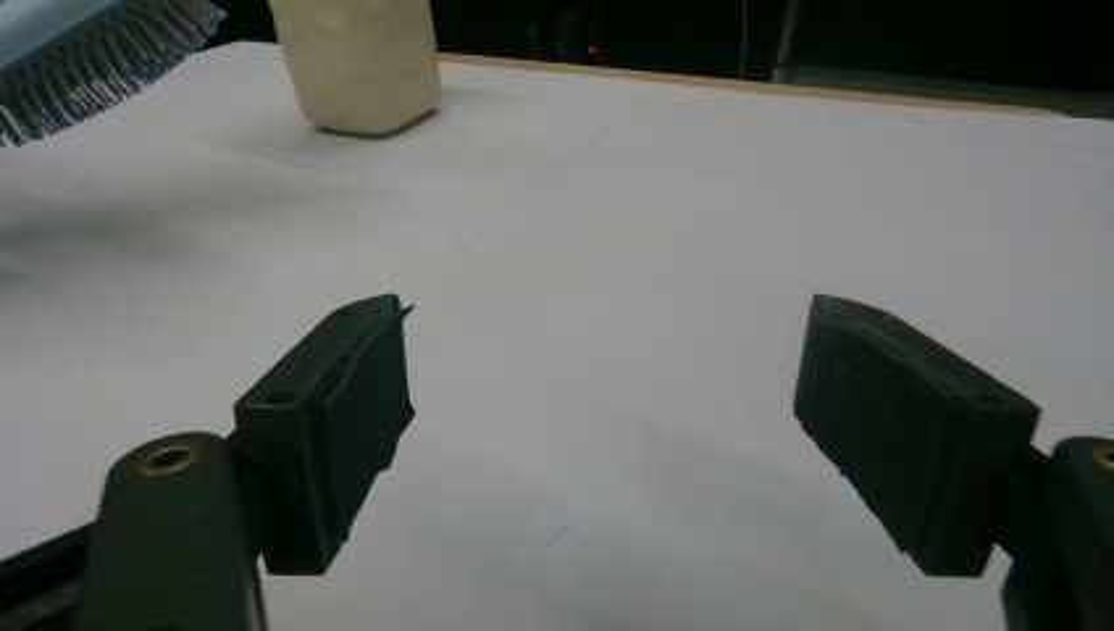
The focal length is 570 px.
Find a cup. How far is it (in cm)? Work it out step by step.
Pixel: (358, 59)
Opposite edges: (290, 68), (437, 68)
Apparent size = 437 - 290 = 147 px
Physical size ≈ 9.4 cm
Distance from the camera = focal length * physical size / apparent size = 570 * 9.4 / 147 = 36.4 cm
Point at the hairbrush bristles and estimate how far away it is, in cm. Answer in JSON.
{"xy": [93, 53], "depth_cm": 22.1}
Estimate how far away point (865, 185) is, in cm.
29.4
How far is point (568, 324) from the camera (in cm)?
21.4
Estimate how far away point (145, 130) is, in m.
0.42
